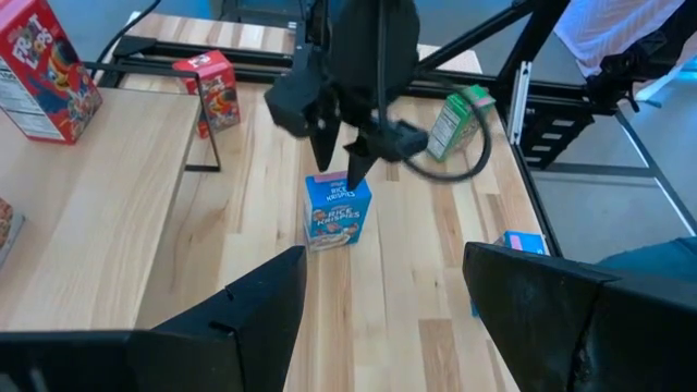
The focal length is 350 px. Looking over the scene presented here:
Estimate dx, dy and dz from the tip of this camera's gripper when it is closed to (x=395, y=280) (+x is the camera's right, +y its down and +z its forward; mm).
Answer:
(52, 95, 389)

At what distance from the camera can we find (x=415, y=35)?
0.256 meters

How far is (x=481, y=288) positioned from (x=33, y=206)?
0.396m

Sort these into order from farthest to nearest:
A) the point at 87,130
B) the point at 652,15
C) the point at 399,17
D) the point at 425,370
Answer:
the point at 652,15, the point at 425,370, the point at 87,130, the point at 399,17

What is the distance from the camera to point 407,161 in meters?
0.340

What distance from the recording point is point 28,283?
28.2cm

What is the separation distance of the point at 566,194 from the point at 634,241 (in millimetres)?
412

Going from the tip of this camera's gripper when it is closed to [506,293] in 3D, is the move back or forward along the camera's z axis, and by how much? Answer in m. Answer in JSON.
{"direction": "back", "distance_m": 0.028}

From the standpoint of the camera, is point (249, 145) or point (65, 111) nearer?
point (65, 111)

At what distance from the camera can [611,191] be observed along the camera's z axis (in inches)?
82.97

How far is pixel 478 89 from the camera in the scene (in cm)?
56.9

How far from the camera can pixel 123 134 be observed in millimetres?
379

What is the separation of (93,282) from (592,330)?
349 mm

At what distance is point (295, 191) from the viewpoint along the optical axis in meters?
0.555

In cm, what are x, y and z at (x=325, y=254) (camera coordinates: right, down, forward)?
(-3.9, 7.8, 50.4)

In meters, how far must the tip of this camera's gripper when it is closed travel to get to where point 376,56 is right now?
0.181

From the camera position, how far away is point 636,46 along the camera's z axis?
2.246 feet

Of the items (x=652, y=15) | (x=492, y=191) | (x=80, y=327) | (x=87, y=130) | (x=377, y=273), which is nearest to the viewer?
(x=80, y=327)

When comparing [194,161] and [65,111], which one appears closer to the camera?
[65,111]

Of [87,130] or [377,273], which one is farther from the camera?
[377,273]

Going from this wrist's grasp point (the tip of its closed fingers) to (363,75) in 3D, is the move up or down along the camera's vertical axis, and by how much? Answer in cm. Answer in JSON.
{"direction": "up", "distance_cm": 11.2}

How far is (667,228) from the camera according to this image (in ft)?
6.579

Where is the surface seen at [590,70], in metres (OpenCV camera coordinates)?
(1.891, -1.028, 2.763)

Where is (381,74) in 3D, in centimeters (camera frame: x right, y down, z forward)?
(2.1, -9.1, 25.4)

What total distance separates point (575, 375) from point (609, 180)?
103.12 inches

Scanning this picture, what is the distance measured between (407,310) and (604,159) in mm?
2427

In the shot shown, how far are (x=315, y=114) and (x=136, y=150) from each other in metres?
0.209
